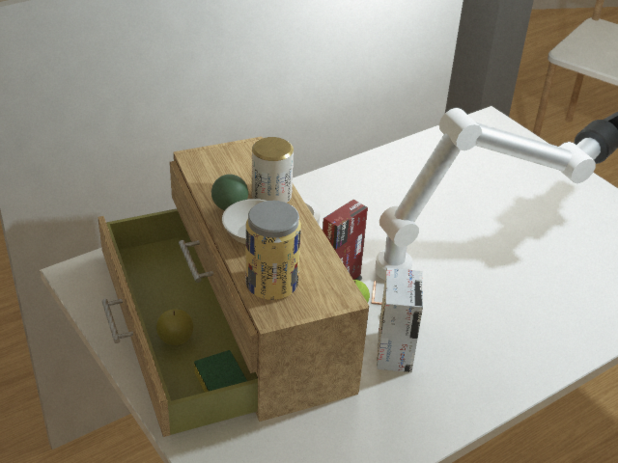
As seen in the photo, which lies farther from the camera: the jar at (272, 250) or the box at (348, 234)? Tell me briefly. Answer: The box is the farther one.
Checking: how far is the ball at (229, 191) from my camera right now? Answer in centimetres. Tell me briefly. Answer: 159 centimeters.
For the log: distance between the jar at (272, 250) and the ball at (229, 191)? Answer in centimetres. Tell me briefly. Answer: I get 24 centimeters.
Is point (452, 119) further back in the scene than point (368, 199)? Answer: no
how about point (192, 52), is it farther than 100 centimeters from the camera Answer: yes
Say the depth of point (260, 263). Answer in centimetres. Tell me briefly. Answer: About 141 centimeters from the camera.
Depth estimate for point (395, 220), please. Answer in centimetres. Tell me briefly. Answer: Looks like 175 centimeters.
